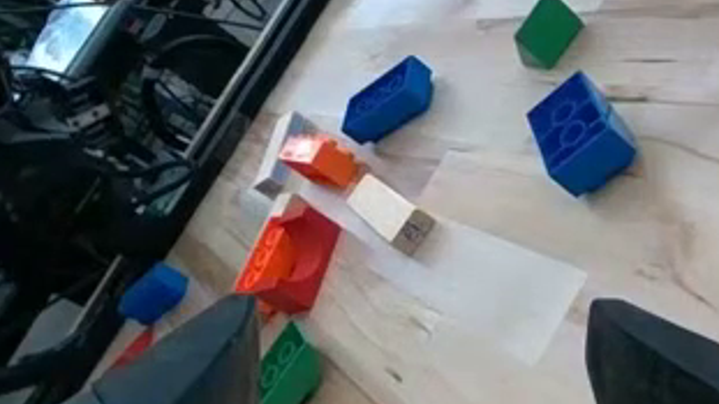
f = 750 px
farthest of the surface at (216, 264) and the surface at (486, 345): The surface at (216, 264)
depth to the surface at (218, 310): 10.0 cm
the surface at (287, 40) camera depth: 77.4 cm
